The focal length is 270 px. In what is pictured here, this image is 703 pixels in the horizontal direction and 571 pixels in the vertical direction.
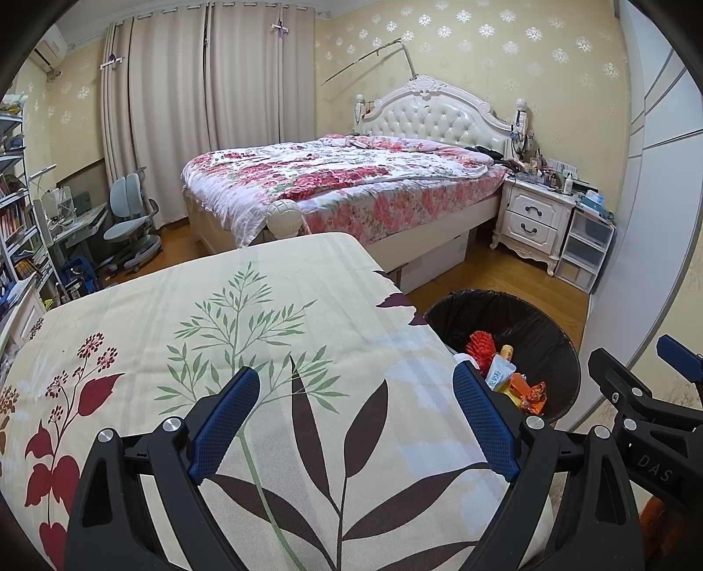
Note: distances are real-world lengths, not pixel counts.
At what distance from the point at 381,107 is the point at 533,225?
199.0cm

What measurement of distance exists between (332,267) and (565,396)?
396 mm

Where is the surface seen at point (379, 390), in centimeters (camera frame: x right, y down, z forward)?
(2.3, 8.3, 22.4)

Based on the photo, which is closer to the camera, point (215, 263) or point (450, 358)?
point (450, 358)

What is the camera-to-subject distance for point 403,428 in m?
0.194

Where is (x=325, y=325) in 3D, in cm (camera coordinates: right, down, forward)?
(-3.0, 3.2, 28.9)

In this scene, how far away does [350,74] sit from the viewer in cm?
244.9

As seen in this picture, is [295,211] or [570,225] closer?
[295,211]

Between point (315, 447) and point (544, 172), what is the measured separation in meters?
2.184

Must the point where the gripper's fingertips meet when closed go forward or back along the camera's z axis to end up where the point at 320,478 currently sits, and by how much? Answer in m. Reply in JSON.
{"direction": "forward", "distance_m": 0.028}

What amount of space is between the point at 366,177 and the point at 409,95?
1986 mm

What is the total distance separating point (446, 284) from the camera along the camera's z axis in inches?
57.73

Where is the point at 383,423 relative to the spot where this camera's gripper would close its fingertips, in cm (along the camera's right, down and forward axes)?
(2.5, 6.7, 6.7)

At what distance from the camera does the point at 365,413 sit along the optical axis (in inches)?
8.06

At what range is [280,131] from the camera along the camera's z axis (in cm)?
267.5

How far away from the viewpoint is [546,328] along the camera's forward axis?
1.254 ft

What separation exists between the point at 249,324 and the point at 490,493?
0.288 meters

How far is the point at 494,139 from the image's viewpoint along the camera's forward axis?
1.715 meters

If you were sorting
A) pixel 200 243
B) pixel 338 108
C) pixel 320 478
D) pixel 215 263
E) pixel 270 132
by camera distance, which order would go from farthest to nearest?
pixel 338 108 > pixel 270 132 > pixel 200 243 > pixel 215 263 > pixel 320 478

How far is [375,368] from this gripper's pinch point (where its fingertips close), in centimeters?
11.9

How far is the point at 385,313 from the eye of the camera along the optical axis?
0.307 m

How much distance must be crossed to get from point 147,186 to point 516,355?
3.075m

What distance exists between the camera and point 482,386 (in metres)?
0.091

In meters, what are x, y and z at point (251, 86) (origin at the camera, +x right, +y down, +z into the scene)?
(-1.118, -2.298, 2.142)

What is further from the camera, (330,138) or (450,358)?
(330,138)

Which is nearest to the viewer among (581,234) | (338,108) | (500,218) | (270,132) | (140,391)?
(140,391)

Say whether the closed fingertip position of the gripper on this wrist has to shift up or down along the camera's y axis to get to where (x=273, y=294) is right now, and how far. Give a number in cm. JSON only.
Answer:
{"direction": "up", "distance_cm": 3.5}
